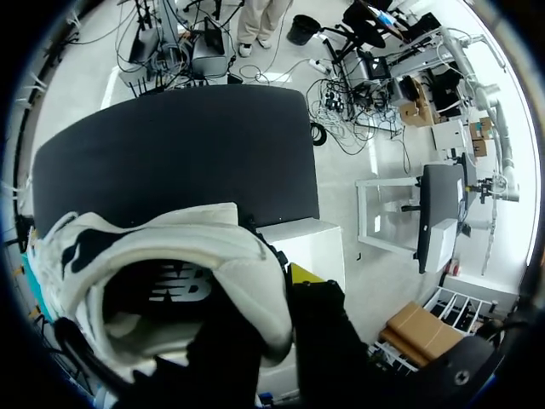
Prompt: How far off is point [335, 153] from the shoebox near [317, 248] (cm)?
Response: 123.7cm.

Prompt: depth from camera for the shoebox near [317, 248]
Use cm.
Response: 35.4cm.

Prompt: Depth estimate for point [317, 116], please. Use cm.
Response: 134.3cm.

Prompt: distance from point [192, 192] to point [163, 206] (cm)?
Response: 8.5cm.

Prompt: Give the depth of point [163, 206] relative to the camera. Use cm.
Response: 38.1cm.

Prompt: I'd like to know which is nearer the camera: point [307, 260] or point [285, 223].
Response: Point [307, 260].

